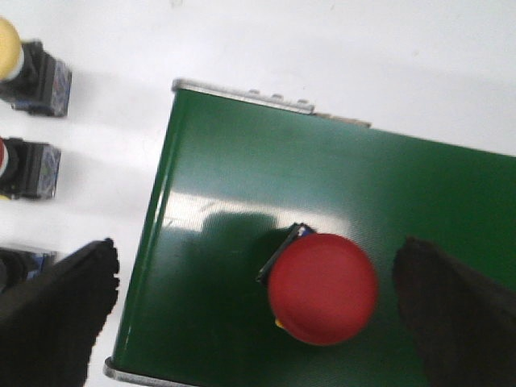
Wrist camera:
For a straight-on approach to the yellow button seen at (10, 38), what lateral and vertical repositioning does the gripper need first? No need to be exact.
left 5 inches, up 3 inches
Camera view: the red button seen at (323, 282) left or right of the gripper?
right
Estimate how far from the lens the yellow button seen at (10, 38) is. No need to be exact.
8 inches
